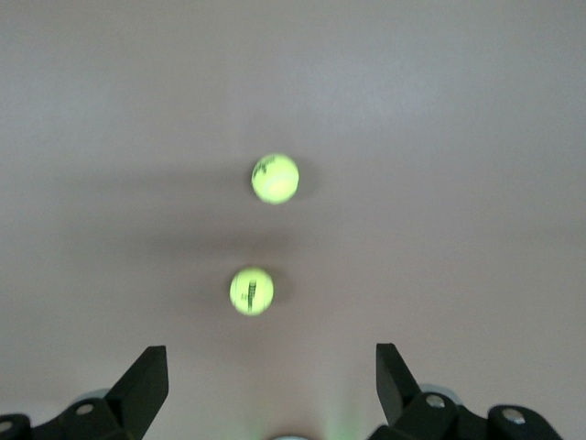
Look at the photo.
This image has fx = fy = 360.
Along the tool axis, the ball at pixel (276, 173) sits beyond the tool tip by 0.34 m.
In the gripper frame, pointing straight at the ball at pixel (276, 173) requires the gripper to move up.
